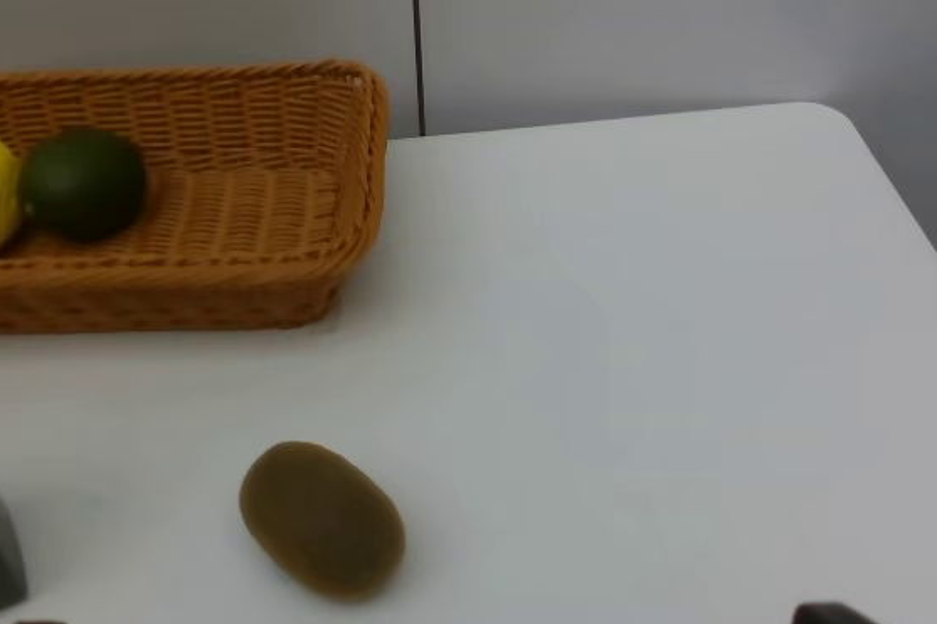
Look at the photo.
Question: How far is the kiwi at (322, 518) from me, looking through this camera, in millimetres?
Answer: ~425mm.

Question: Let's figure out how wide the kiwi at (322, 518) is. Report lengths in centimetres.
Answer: ~5.4cm.

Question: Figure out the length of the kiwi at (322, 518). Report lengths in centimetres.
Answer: ~8.2cm.

